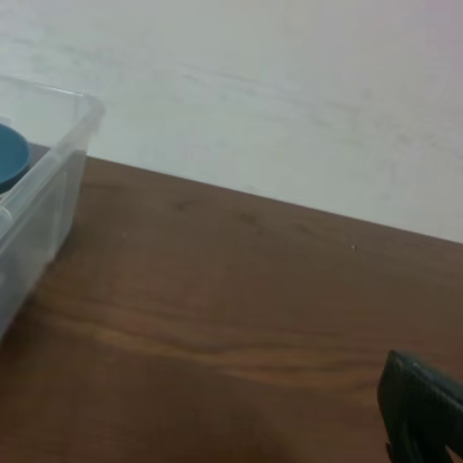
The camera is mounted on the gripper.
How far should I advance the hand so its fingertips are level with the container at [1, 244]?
0.096 metres
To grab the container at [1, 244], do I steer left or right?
left
